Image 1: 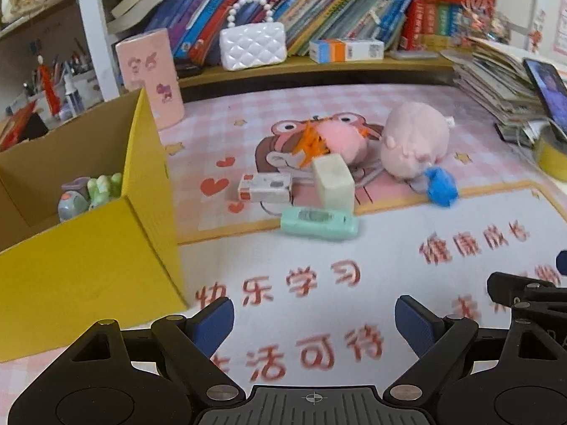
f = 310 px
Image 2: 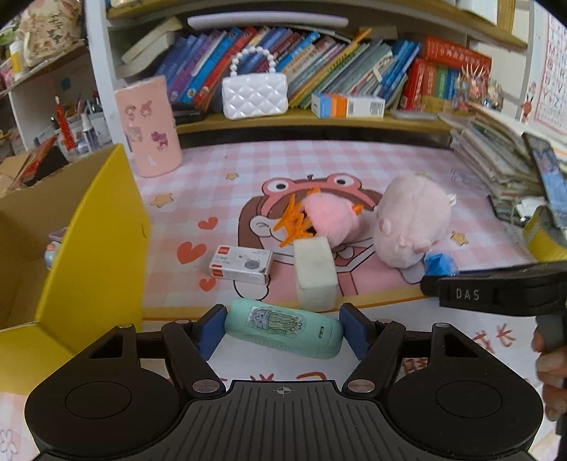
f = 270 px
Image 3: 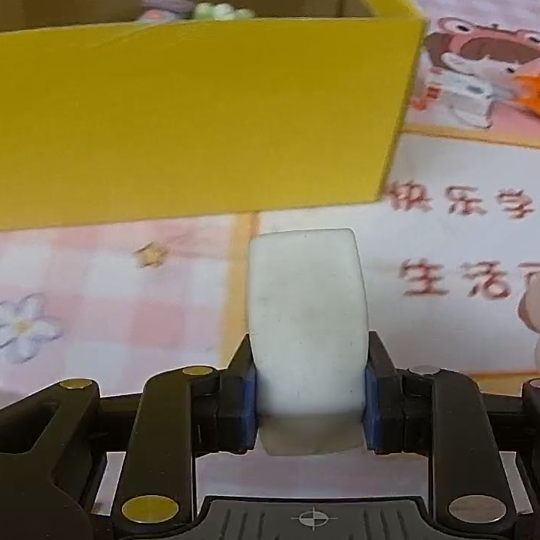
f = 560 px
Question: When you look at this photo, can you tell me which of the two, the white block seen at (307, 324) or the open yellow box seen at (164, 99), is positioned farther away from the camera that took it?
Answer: the open yellow box

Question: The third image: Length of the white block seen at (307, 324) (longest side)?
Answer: 5.5 centimetres

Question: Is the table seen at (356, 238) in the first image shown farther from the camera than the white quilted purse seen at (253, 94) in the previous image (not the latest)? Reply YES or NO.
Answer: NO

